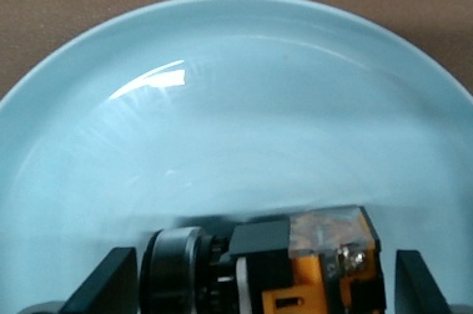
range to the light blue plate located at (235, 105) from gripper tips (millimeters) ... 62
